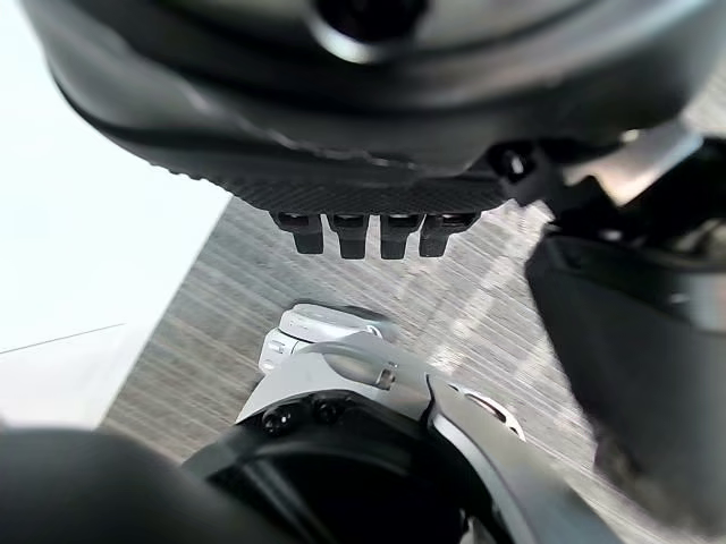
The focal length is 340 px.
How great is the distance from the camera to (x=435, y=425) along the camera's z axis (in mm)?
68

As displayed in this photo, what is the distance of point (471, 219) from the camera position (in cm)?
11.2

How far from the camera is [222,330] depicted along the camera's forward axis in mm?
589

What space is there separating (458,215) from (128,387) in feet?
2.284

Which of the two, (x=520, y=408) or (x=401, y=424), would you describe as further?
(x=520, y=408)

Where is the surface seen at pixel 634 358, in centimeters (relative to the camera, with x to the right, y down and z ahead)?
(3.8, 1.0, 5.0)

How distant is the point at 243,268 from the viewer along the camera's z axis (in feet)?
1.894

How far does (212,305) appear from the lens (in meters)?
0.582

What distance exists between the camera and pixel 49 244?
0.286m

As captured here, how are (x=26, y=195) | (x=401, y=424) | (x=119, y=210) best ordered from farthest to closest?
(x=119, y=210), (x=26, y=195), (x=401, y=424)

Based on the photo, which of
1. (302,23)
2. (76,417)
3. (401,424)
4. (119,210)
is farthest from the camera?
(76,417)

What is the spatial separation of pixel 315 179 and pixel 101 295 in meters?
0.455

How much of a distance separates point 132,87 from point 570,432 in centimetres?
80.3

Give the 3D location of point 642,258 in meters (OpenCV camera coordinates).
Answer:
(0.035, -0.004, 0.045)

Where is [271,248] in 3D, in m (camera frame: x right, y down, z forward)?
(-0.181, -0.068, 0.576)

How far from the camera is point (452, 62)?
41 mm

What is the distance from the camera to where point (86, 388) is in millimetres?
495

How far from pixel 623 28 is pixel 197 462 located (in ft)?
0.379

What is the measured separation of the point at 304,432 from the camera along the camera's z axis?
9.2cm

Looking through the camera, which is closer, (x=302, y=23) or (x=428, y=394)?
(x=302, y=23)

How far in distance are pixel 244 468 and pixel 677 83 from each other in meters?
0.108

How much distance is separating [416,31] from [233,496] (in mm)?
95

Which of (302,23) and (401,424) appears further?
(401,424)
